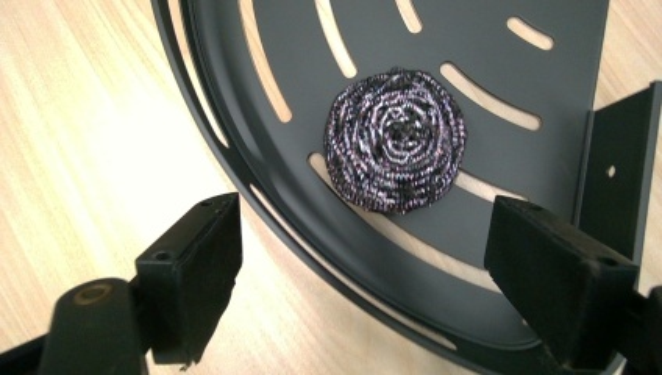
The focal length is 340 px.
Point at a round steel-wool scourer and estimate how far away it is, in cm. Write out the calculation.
Pixel: (395, 128)
Endpoints: (326, 165), (462, 120)
Size in pixels = sqrt((462 - 326)**2 + (165 - 120)**2) = 143 px
Actual size ~ 5.8 cm
Distance from the camera = focal length * actual size / size in pixels = 340 * 5.8 / 143 = 13.8 cm
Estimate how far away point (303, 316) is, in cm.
17.0
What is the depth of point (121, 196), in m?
0.180
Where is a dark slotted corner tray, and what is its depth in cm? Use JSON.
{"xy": [458, 316], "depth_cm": 16.4}
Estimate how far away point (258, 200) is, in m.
0.156
